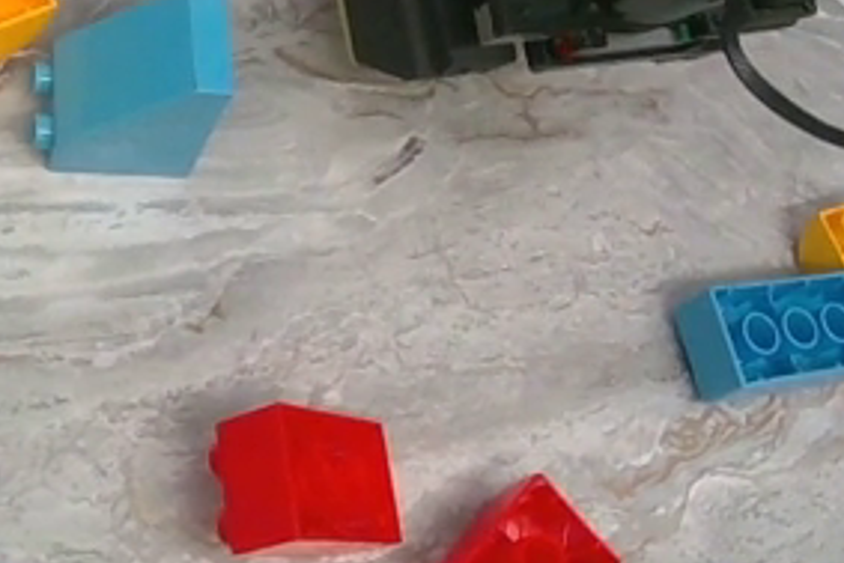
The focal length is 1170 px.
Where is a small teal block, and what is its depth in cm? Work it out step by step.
Location: (759, 338)
Edge pixels: (774, 281), (790, 384)
Apparent span = √((790 − 774)² + (384 − 281)²) = 104 px
True span ≈ 3.3 cm
Depth = focal length × true span ÷ apparent span = 1170 × 3.3 ÷ 104 = 37.1 cm
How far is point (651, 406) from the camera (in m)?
0.352
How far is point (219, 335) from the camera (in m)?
0.309
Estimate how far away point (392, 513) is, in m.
0.295
